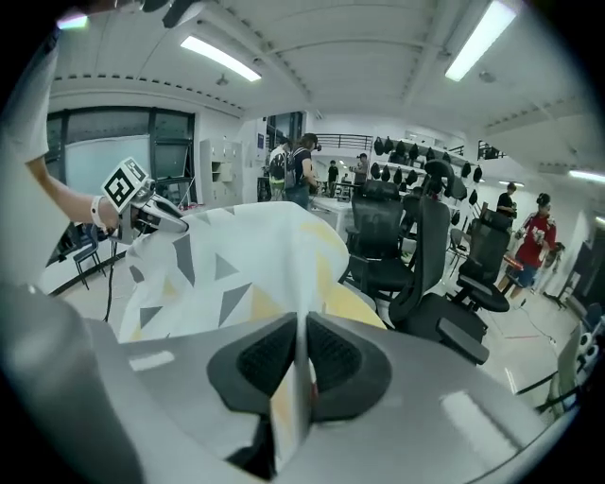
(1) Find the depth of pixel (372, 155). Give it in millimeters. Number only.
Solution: 1939
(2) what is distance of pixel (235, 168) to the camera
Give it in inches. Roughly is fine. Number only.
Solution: 115
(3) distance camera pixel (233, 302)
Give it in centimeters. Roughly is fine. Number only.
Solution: 15
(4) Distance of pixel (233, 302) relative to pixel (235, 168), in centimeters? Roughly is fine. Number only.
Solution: 362
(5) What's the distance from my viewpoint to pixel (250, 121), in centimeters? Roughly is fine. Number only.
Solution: 330
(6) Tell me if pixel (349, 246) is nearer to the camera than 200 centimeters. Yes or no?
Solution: yes
